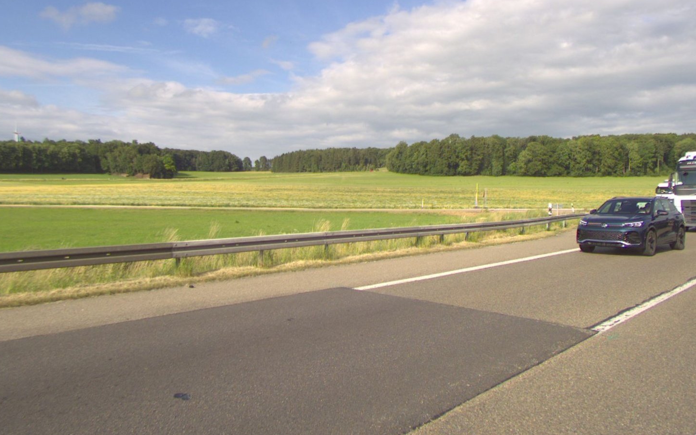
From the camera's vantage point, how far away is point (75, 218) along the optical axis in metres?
51.1

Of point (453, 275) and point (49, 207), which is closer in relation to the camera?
point (453, 275)

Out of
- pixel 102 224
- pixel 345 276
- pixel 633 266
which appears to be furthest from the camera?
pixel 102 224

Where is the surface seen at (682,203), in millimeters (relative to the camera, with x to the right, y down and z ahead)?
(16078, -666, 24051)

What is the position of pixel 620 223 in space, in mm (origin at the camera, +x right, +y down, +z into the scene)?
(7514, 156, 13734)

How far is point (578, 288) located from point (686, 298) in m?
1.44

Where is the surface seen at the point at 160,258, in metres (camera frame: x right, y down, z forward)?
(-3.57, 0.74, 8.90)

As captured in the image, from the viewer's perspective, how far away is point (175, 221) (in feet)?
157

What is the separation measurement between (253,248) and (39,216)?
57016mm

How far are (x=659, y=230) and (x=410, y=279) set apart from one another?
8903 millimetres

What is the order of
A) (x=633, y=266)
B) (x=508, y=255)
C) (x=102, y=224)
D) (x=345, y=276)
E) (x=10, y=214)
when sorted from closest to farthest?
(x=345, y=276) < (x=633, y=266) < (x=508, y=255) < (x=102, y=224) < (x=10, y=214)

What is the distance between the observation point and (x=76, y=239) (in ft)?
101

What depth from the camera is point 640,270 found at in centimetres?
1060

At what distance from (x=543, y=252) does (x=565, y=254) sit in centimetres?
74

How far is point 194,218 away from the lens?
52.3 metres

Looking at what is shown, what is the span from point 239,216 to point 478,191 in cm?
3408

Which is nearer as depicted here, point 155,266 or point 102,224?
point 155,266

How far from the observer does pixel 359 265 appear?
11339mm

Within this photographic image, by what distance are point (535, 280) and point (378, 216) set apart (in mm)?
48210

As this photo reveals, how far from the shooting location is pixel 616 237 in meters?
13.7

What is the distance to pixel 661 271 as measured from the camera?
10572 millimetres

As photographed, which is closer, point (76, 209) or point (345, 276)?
point (345, 276)

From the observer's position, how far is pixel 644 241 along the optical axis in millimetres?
13507
